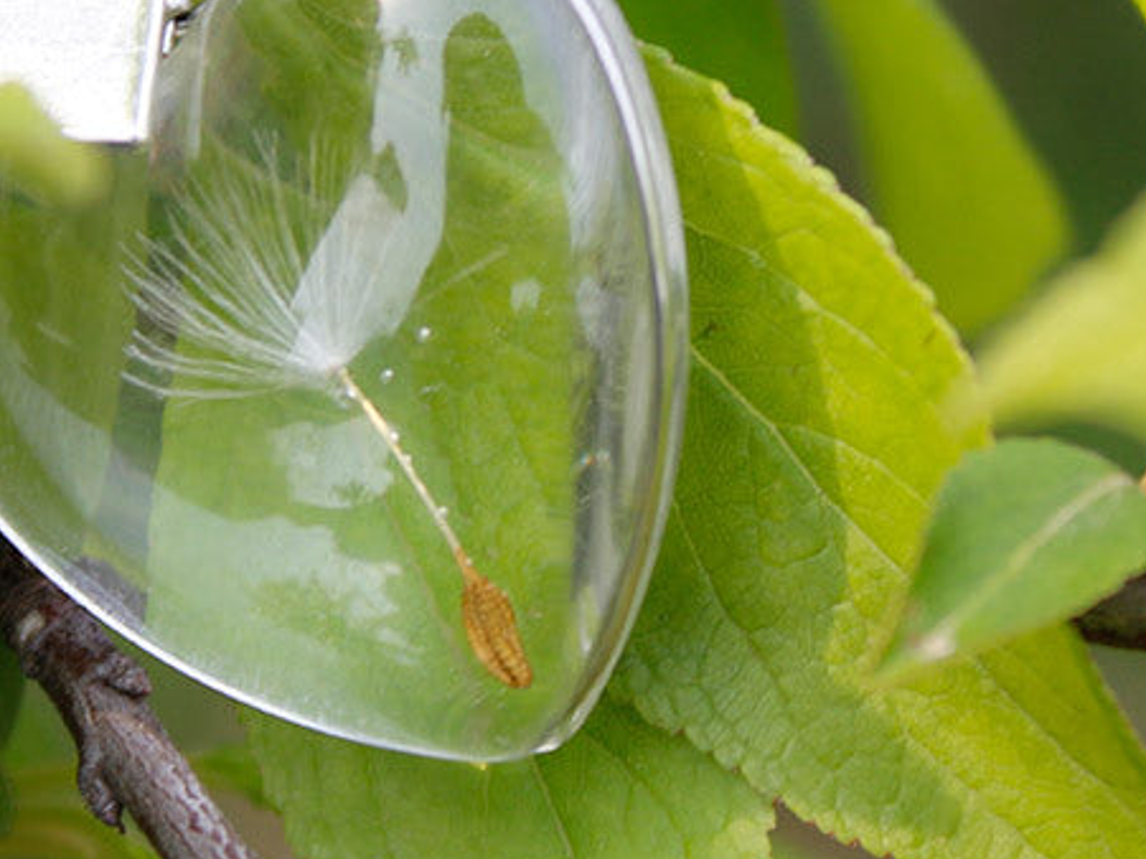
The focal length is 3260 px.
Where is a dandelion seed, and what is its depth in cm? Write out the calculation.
Pixel: (298, 321)
Opposite edges: (202, 174), (532, 682)
Apparent size = √((532 − 202)² + (682 − 174)²) = 606 px
Physical size ≈ 1.8 cm
Depth = focal length × physical size ÷ apparent size = 3260 × 1.8 ÷ 606 = 9.7 cm
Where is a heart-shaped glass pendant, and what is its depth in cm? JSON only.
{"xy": [344, 339], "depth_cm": 9.4}
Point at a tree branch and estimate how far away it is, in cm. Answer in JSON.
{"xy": [143, 791], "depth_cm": 9.0}
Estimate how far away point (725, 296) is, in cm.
9.4
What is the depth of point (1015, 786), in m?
0.091
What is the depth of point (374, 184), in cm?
9.3
